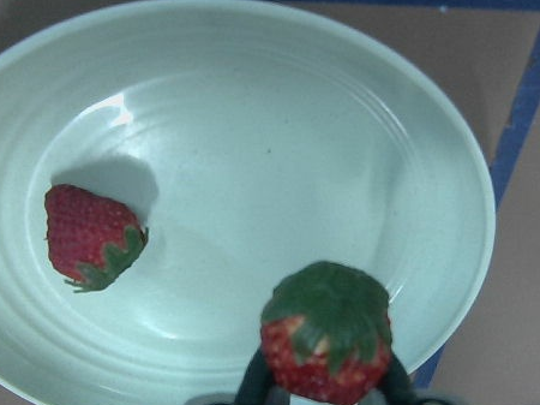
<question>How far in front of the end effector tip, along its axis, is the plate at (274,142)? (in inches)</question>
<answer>approximately 1.6 inches</answer>
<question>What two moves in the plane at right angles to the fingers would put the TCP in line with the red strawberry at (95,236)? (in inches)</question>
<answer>left by 2.8 inches, up by 1.3 inches</answer>
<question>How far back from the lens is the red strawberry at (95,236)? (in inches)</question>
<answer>approximately 6.9 inches</answer>
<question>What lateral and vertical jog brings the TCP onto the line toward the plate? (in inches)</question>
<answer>left by 0.6 inches, up by 2.4 inches</answer>
